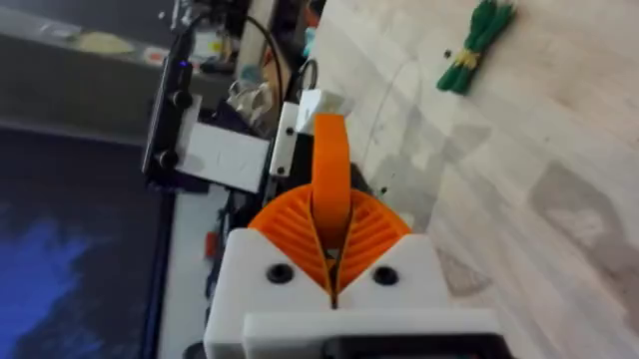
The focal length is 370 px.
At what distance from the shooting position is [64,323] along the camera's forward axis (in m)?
1.812

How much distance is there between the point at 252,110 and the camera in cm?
156.4

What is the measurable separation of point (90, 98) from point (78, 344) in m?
2.037

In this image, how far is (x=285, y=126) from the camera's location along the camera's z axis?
354 millimetres

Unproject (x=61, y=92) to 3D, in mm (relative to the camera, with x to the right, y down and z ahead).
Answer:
(-2095, -656, 2910)

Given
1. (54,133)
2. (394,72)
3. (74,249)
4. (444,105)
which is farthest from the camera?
(54,133)

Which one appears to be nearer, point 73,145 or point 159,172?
point 159,172

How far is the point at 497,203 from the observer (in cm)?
34.0

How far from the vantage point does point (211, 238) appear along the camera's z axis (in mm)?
2275

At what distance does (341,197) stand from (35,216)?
2.703m

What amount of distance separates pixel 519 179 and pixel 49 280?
2.372 meters

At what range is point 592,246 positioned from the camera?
258 millimetres

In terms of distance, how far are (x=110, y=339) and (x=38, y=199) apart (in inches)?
43.60

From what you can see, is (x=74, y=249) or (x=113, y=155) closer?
(x=74, y=249)

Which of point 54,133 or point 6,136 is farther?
point 54,133

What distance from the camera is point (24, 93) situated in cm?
281.4

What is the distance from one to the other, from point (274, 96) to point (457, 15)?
1173 millimetres

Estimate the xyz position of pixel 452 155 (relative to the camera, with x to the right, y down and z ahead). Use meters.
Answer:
(0.143, -0.021, 0.405)

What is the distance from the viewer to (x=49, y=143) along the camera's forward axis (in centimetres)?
273.0

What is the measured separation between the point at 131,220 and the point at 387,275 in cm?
262.9

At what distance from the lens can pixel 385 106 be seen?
1.816 feet

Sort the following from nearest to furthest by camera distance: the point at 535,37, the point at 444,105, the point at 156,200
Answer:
the point at 535,37 < the point at 444,105 < the point at 156,200

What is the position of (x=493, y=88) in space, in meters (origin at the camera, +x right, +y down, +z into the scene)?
(0.170, -0.086, 0.365)
